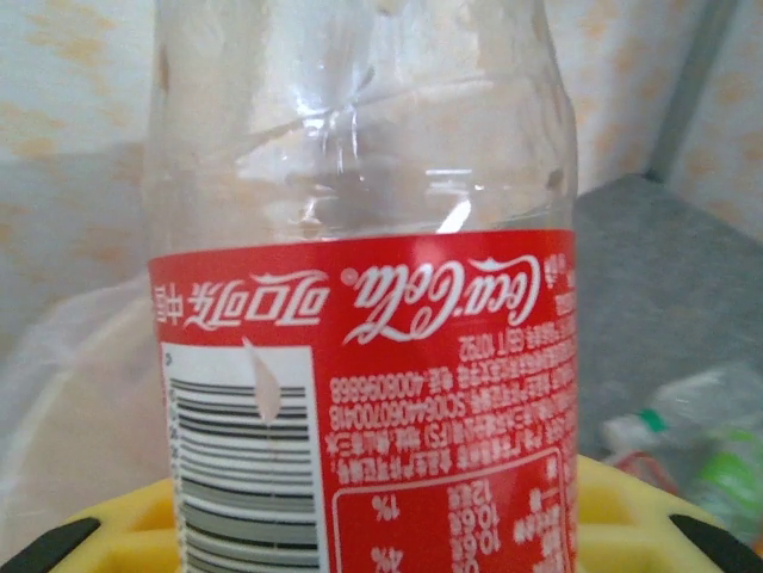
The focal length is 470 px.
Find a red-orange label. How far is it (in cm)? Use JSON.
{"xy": [372, 411], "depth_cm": 5.2}
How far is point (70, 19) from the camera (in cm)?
36.1
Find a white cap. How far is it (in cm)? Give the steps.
Position in the image: (626, 432)
Edge pixels: (603, 436), (651, 430)
Apparent size = sqrt((651 - 603)^2 + (436 - 430)^2) = 48 px
Real size ≈ 4.6 cm
Depth = focal length * real size / apparent size = 470 * 4.6 / 48 = 45.0 cm
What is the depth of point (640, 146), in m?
0.794
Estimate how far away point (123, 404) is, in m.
0.302
